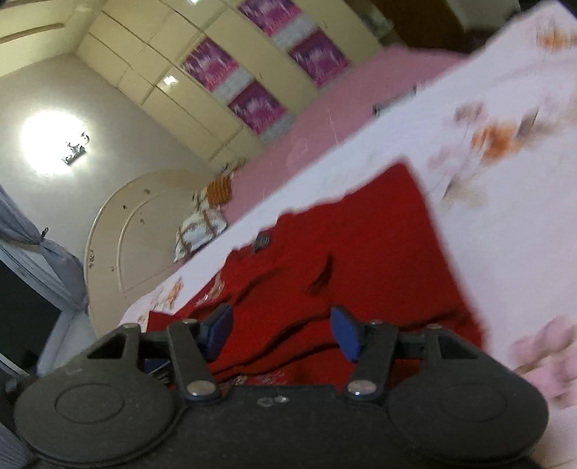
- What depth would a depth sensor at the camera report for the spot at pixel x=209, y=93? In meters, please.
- 2.196m.
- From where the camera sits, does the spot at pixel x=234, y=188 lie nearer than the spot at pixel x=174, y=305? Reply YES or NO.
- NO.
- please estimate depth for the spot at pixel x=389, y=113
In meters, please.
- 0.361m.
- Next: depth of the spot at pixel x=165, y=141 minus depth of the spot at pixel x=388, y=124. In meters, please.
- 1.951m.
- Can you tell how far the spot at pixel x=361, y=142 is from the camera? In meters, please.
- 0.366m.
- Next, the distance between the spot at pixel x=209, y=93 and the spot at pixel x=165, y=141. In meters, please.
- 0.610m.
